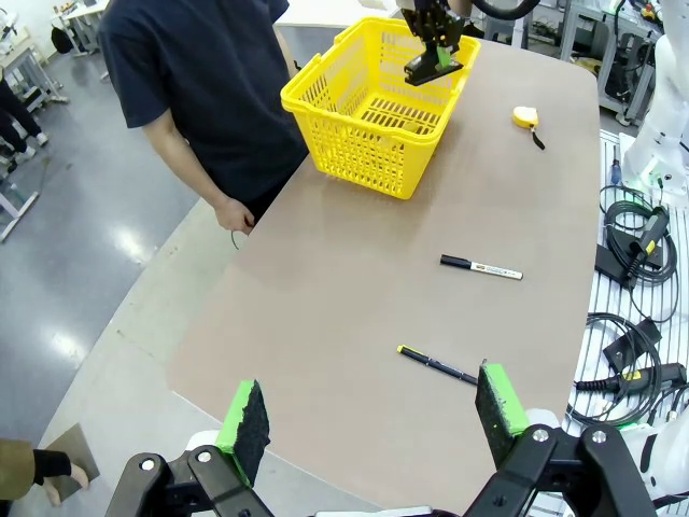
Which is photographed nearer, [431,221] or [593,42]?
[431,221]

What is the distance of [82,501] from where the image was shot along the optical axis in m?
1.196

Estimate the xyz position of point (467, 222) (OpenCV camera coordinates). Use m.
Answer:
(0.217, -0.069, 0.654)

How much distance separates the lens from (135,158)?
92.24 inches

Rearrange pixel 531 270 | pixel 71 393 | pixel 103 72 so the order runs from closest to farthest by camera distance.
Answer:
pixel 531 270 → pixel 71 393 → pixel 103 72

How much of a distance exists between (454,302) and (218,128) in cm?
57.9

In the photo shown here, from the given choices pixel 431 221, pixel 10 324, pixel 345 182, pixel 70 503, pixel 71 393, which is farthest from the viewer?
pixel 10 324

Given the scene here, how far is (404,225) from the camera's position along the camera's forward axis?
0.666 m

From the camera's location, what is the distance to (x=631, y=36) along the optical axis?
6.093ft

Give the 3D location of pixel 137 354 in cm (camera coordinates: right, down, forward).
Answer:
(-92.9, 41.8, 155.8)

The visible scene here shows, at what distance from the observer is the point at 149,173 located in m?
2.236

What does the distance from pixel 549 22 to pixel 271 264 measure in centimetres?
334.3

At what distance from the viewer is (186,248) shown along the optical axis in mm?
1838

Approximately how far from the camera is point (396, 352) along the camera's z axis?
1.813 ft

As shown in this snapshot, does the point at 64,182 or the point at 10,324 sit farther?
the point at 64,182

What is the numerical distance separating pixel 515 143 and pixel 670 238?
491 mm

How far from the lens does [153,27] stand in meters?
0.539

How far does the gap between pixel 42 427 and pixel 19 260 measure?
126.5 cm

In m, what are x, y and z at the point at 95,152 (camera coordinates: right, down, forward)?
(-1.900, -0.840, 2.485)

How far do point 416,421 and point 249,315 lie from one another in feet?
1.004

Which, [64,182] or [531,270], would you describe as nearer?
[531,270]

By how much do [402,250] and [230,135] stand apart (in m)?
0.444

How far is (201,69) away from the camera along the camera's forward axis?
25.38 inches
